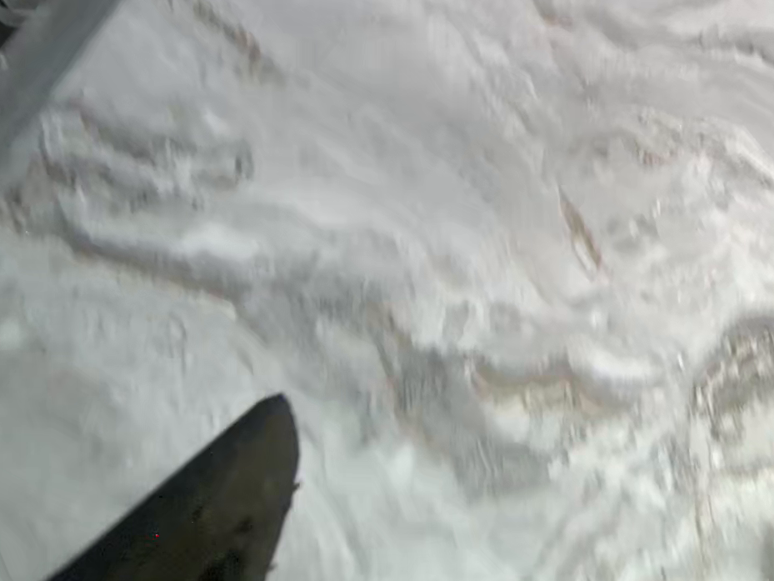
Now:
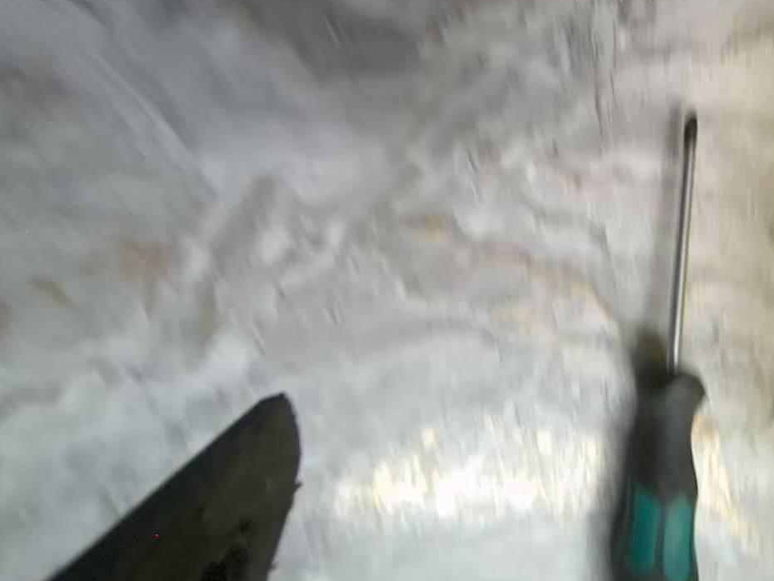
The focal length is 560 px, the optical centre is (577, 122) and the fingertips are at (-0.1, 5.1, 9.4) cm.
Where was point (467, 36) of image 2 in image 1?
[588, 456]
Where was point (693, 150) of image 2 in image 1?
out of view
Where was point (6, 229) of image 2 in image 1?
out of view
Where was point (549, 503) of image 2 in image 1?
out of view
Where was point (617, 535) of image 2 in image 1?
out of view
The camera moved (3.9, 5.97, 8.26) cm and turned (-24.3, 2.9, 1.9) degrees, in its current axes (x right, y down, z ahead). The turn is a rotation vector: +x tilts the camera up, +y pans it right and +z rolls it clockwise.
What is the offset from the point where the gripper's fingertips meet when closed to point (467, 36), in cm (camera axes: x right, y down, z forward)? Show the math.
Same point in image 1: (588, 456)
Lens distortion: small, but non-square pixels can throw off triangulation
Depth ≈ 23.3 cm
Right of the camera ≈ -4.5 cm
Down from the camera ≈ -3.4 cm
From the fingertips = (right, down, depth) − fingertips = (-4.5, -3.4, 23.3) − (-0.1, 5.1, 9.4) = (-4.4, -8.5, 13.9) cm
Would the fingertips close on that exact spot? no
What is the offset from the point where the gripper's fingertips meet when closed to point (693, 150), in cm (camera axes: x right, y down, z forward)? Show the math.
Same point in image 1: out of view, so can't triangulate
Depth ≈ 24.7 cm
Right of the camera = (x − centre x) × depth / focal length = (693 − 577) × 24.7 / 560 = 5.1 cm
Down from the camera = (y − centre y) × depth / focal length = (150 − 122) × 24.7 / 560 = 1.2 cm
From the fingertips = (right, down, depth) − fingertips = (5.1, 1.2, 24.7) − (-0.1, 5.1, 9.4) = (5.2, -3.9, 15.3) cm
Would the fingertips close on that exact spot? no
